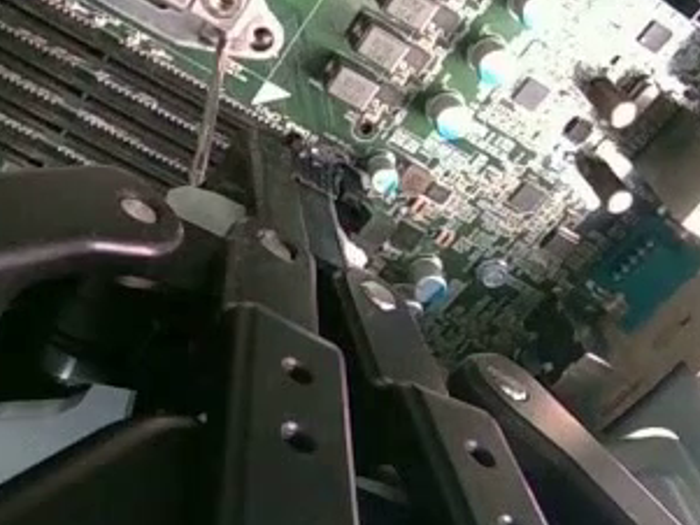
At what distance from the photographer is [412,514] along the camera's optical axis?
3.62 inches

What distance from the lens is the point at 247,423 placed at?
82mm

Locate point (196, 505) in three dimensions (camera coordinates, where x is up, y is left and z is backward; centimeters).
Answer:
(-2.0, 1.3, -7.7)

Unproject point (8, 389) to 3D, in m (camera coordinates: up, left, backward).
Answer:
(-0.014, 0.038, -0.099)

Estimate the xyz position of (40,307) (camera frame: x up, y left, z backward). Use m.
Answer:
(-0.005, 0.035, -0.101)

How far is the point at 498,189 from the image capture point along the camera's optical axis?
0.226 metres

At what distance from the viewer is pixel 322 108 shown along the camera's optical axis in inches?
8.22

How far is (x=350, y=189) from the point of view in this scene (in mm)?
210

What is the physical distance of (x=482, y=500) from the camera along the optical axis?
3.51 inches

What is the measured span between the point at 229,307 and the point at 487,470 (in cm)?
3.2

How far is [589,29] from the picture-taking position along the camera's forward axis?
0.679 ft

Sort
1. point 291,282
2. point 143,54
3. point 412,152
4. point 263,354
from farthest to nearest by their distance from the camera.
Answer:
point 412,152 → point 143,54 → point 291,282 → point 263,354

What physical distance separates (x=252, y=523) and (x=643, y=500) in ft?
0.185

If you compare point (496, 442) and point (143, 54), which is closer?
point (496, 442)

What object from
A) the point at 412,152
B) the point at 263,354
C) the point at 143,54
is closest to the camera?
the point at 263,354

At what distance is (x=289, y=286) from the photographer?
4.50 inches

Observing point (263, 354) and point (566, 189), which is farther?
point (566, 189)

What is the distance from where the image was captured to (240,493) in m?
0.073

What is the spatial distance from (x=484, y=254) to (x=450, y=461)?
0.146 metres

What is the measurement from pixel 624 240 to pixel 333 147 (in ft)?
0.249

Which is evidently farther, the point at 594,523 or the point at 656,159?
the point at 656,159

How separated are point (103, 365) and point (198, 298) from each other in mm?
14

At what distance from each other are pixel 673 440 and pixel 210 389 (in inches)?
5.88
